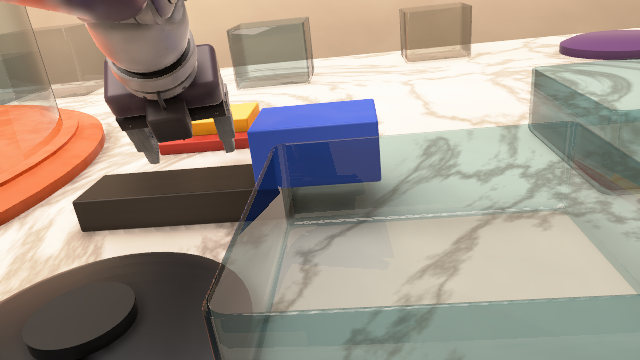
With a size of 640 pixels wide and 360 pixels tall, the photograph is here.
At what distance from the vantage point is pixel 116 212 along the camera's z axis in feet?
1.336

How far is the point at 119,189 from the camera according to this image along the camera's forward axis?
0.420 meters

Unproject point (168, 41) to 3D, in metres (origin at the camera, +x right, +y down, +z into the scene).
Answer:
(-0.108, -0.099, 0.345)

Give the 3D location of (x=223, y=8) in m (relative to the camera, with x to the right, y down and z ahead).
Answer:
(-0.272, -0.483, 1.360)

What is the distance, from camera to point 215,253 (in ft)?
1.187

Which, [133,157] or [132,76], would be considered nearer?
[132,76]

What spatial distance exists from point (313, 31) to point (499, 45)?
531 mm

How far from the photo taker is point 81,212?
0.409 metres

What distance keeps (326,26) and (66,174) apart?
98.0 centimetres

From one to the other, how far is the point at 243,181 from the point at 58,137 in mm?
351

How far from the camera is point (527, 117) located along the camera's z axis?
58.1 cm

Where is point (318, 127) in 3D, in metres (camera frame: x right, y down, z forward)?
(-0.001, -0.039, 0.362)

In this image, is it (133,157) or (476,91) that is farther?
(476,91)

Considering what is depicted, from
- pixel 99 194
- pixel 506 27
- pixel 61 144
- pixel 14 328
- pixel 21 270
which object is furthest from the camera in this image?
pixel 506 27

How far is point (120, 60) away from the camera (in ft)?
1.143

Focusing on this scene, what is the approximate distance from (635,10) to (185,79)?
4.504ft

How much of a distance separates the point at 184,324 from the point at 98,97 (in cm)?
85.9

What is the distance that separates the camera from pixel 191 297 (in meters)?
0.280

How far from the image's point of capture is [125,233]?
0.408 m

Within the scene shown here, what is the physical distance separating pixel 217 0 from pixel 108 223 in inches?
42.92

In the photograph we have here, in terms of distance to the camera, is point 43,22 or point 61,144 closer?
point 61,144

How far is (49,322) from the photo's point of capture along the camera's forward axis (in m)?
0.255

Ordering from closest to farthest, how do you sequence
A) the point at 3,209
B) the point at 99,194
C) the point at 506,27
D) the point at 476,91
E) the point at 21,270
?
the point at 21,270
the point at 99,194
the point at 3,209
the point at 476,91
the point at 506,27
